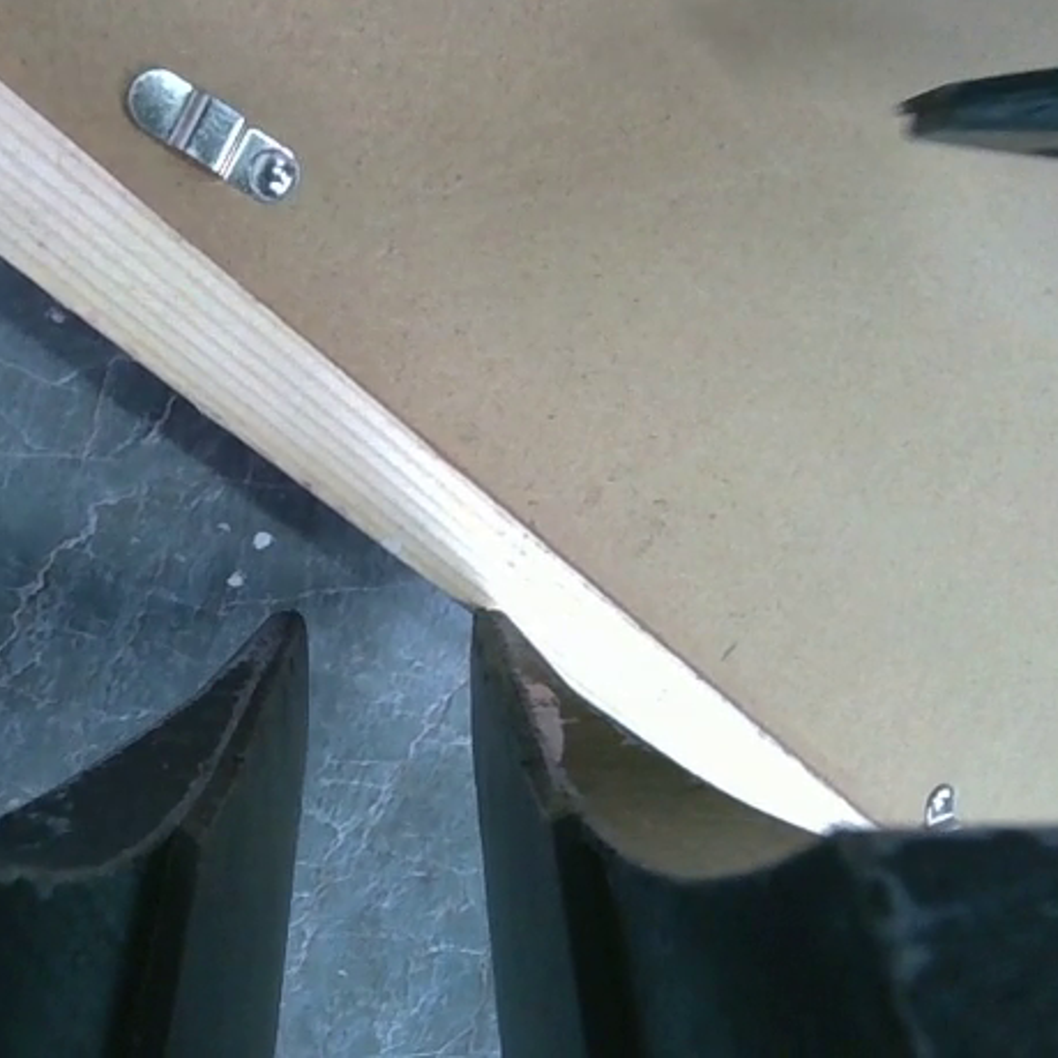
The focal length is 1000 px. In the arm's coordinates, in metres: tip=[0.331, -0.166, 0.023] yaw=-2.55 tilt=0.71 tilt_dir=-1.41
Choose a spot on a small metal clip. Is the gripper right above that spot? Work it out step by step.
Small metal clip: pixel (176, 111)
Spot straight below the gripper: (355, 601)
Gap right in the picture ≈ -0.026 m
Gap up in the picture ≈ 0.072 m
Picture right, in the arm's axes = (cos(yaw), sin(yaw)) = (cos(-2.55), sin(-2.55)) = (-0.830, -0.558)
Picture up, in the arm's axes = (-sin(yaw), cos(yaw)) = (0.558, -0.830)
Move = gap right × picture right + gap up × picture up = -0.026 × (-0.830, -0.558) + 0.072 × (0.558, -0.830) = (0.062, -0.045) m
Target = tip + move = (0.331, -0.166) + (0.062, -0.045) = (0.393, -0.211) m
Length of the move = √(0.062² + (-0.045)²) = 0.077 m
Lined up (within 0.02 m)? 0.077 ≥ 0.02, so no
